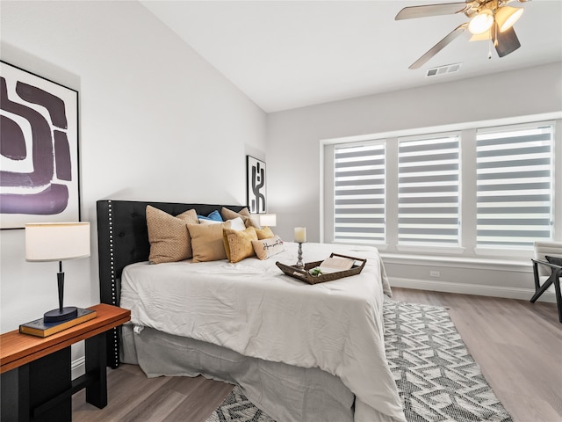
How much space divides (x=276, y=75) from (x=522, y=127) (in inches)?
133

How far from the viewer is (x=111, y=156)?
201 centimetres

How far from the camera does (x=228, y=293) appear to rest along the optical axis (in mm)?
1580

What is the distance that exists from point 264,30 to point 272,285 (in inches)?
98.2

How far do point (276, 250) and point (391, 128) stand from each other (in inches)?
107

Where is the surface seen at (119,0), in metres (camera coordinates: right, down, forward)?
(-1.30, -1.70, 2.07)

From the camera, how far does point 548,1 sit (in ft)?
7.24

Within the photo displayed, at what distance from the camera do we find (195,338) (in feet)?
5.41

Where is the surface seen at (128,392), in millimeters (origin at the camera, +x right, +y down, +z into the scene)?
(-967, 1151, 1631)

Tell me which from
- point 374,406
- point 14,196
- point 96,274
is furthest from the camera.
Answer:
point 96,274

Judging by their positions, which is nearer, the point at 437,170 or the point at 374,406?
the point at 374,406

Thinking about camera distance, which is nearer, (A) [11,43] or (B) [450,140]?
(A) [11,43]

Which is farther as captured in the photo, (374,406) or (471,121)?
(471,121)

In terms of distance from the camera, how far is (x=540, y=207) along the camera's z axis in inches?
132

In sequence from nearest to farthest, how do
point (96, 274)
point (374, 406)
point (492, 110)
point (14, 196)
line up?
1. point (374, 406)
2. point (14, 196)
3. point (96, 274)
4. point (492, 110)

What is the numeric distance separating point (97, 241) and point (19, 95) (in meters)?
0.99

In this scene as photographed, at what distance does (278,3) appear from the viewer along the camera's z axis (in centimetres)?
225

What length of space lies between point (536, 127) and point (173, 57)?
4.57 meters

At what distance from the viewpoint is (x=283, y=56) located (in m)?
3.01

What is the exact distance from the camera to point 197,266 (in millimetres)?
1924

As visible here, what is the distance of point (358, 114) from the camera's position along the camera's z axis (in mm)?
4055

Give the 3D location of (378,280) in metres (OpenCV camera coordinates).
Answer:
(0.71, 0.50, 1.87)

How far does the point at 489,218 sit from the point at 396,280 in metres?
1.53
